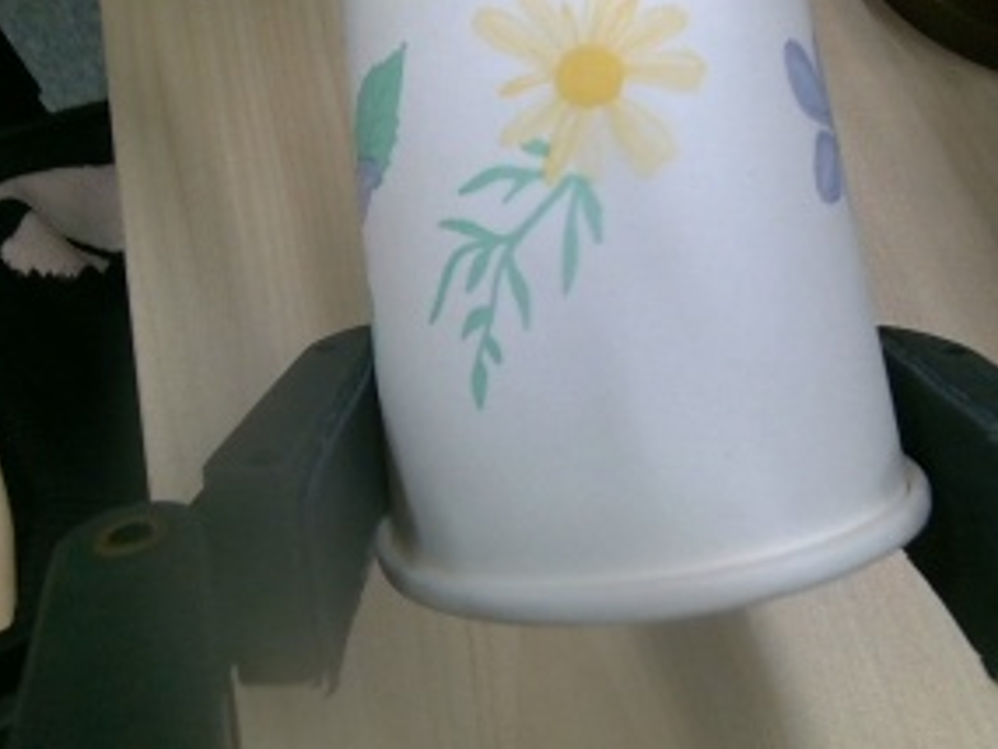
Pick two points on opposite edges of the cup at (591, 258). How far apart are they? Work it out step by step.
Physical size: about 4.3 cm
Opposite edges: (368, 273), (857, 241)
Size in pixels = sqrt((857 - 368)^2 + (273 - 241)^2) = 490 px
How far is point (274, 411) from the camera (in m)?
0.069
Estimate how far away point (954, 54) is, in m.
0.182
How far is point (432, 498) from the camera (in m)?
0.064
